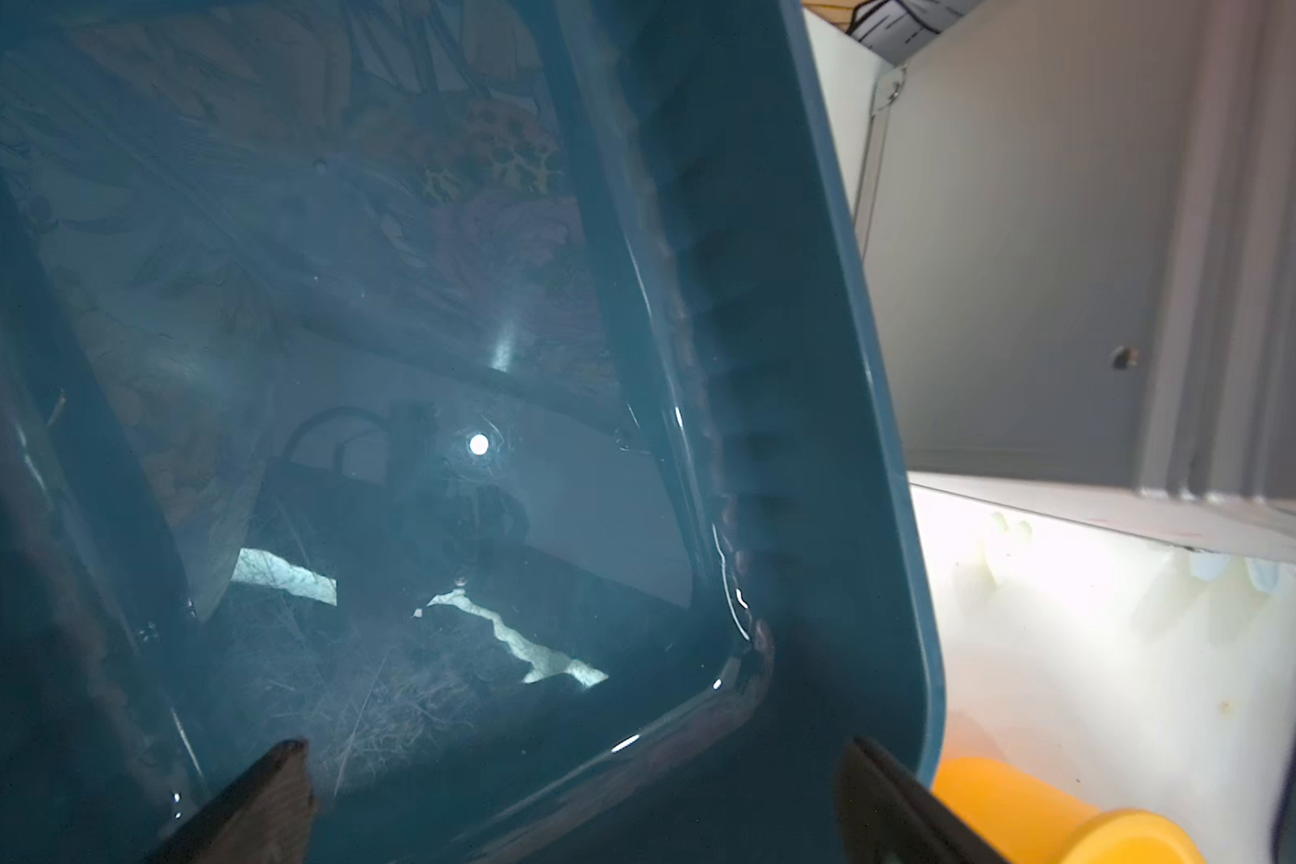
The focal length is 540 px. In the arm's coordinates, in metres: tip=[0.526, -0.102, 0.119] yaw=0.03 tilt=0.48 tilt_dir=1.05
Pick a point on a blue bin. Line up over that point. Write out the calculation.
Blue bin: pixel (362, 415)
Where the gripper would land: (503, 595)
Offset right in the picture ≈ -0.046 m
Offset up in the picture ≈ 0.060 m
Picture right, in the arm's axes = (cos(yaw), sin(yaw)) = (cos(0.03), sin(0.03)) = (1.000, 0.030)
Picture up, in the arm's axes = (-sin(yaw), cos(yaw)) = (-0.030, 1.000)
Move = offset right × picture right + offset up × picture up = -0.046 × (1.000, 0.030) + 0.060 × (-0.030, 1.000) = (-0.048, 0.059) m
Target = tip + move = (0.526, -0.102) + (-0.048, 0.059) = (0.478, -0.043) m
Distance to move = √((-0.048)² + 0.059²) = 0.076 m
Lined up to begin with (within 0.02 m)? 0.076 ≥ 0.02, so no
